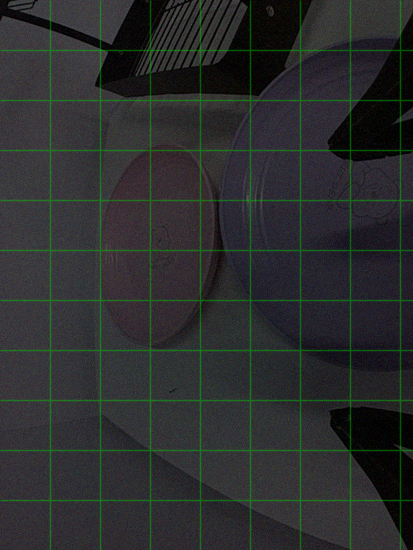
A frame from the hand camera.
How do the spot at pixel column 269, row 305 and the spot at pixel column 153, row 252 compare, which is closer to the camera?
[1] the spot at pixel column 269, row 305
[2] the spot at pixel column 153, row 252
1
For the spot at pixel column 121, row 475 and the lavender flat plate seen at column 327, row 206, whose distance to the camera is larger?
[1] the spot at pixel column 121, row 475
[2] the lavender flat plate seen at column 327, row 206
1
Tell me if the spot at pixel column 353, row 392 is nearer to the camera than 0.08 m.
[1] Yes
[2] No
2
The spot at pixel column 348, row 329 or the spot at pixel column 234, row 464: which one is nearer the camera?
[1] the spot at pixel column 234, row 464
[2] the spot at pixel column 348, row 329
2
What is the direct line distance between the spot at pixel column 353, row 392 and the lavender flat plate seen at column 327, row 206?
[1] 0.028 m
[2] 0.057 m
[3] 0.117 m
3
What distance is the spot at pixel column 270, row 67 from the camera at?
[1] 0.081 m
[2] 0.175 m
2
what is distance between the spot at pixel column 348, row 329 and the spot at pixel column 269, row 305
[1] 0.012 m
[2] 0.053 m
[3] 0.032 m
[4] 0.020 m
2
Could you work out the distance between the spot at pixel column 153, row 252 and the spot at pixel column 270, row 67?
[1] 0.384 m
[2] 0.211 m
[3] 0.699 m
2
